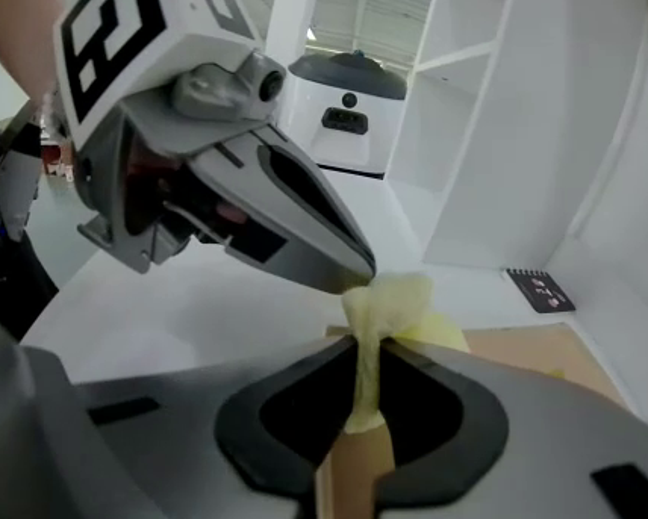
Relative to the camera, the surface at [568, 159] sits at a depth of 0.16 m.
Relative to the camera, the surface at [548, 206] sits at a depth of 0.20 m.
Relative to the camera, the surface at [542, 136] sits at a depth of 0.15 m.
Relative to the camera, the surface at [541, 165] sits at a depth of 0.17 m.
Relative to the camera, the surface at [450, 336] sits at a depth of 0.11 m.
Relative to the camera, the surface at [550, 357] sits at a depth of 0.12 m.
